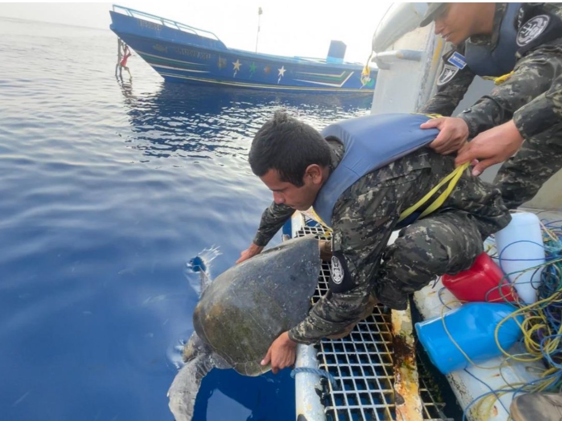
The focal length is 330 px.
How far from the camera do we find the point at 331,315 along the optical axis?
1.94m

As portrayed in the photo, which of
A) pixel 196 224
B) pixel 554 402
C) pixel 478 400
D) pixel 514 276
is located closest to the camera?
pixel 554 402

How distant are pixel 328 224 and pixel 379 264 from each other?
1.41 feet

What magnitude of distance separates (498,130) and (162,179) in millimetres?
4791

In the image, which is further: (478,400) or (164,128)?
(164,128)

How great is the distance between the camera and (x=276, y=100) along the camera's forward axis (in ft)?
48.2

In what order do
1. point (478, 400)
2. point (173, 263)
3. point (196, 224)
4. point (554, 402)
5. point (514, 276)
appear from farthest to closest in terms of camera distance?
point (196, 224) → point (173, 263) → point (514, 276) → point (478, 400) → point (554, 402)

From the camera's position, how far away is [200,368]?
2.47m

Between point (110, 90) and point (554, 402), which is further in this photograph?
point (110, 90)

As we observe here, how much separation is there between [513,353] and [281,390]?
61.3 inches

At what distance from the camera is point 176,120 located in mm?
9168

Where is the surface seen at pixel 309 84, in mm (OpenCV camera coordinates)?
(1499, -6522, 17112)

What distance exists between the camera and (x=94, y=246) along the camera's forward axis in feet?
12.0

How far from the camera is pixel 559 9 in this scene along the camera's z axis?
2.03 meters

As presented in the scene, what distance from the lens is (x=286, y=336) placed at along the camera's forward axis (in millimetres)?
2229

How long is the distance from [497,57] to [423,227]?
1521 millimetres

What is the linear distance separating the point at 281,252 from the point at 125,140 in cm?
564

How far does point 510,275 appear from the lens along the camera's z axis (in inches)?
85.7

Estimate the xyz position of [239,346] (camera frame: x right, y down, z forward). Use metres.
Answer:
(-0.31, 1.02, 2.46)

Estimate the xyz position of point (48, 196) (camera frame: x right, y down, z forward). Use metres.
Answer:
(-3.13, -0.19, 4.43)

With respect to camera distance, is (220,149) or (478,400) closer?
(478,400)

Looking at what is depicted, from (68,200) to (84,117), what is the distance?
4.44 m

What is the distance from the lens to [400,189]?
71.9 inches
